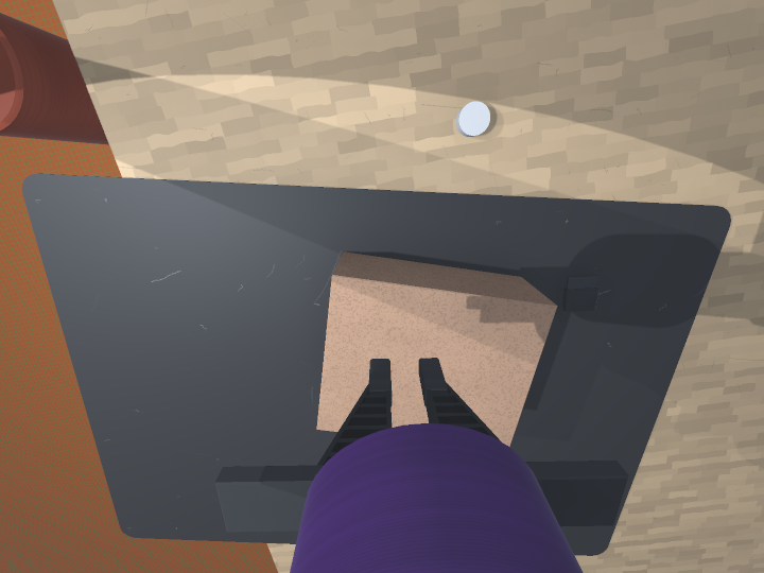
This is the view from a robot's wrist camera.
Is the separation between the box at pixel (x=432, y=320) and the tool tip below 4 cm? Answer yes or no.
No
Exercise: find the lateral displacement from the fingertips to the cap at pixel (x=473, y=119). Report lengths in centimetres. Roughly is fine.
right by 6
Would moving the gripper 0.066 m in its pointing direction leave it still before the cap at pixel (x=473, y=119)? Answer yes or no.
Yes
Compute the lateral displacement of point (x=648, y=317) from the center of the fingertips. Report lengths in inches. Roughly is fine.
right by 10
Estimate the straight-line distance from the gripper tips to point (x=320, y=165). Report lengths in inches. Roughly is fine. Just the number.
8
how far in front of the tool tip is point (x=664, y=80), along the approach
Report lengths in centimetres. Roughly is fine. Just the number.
16
